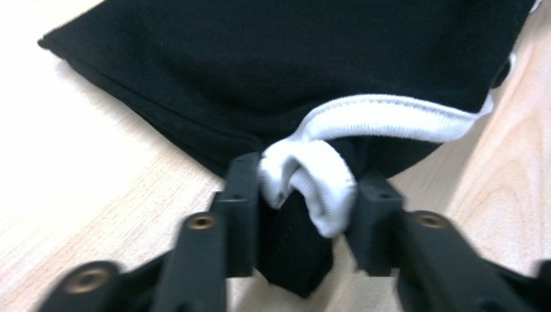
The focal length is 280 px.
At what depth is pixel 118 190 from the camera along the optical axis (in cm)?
11.9

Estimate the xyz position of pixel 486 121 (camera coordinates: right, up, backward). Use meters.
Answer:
(0.104, 0.017, -0.138)

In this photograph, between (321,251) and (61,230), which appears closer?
(321,251)

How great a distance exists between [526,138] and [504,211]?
44 mm

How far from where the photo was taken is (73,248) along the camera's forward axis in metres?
0.106

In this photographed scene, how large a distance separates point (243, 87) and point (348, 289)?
0.288 feet

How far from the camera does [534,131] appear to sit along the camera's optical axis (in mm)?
134

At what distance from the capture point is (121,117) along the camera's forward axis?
13.4 centimetres

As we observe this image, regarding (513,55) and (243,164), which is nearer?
(243,164)

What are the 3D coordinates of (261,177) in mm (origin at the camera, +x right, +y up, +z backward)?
(-5, -7, -92)

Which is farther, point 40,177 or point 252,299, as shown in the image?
point 40,177

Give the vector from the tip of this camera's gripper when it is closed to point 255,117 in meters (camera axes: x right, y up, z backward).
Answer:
(-0.018, 0.023, 0.000)

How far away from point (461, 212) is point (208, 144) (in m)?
0.105

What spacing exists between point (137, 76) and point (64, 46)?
48 millimetres

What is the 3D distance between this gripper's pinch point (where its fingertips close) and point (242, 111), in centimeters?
3.5

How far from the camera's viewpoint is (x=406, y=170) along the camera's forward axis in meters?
0.118

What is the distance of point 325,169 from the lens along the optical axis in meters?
0.082

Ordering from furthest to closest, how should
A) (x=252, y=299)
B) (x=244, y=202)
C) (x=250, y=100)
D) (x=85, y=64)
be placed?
(x=85, y=64), (x=250, y=100), (x=252, y=299), (x=244, y=202)

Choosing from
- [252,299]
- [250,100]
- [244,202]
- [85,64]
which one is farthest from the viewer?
[85,64]

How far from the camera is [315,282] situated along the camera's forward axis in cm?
8.6

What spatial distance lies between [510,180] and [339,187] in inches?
3.68

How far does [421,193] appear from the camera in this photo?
11.9 cm

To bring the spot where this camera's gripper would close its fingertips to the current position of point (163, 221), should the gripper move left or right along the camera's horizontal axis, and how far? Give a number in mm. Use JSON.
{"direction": "left", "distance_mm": 54}

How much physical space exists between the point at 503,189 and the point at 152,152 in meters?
0.154

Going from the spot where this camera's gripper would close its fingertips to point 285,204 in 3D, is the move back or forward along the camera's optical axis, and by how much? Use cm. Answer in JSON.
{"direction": "back", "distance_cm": 2.3}

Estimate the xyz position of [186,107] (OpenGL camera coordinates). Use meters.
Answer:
(-0.038, 0.021, -0.120)

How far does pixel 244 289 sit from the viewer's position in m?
0.094
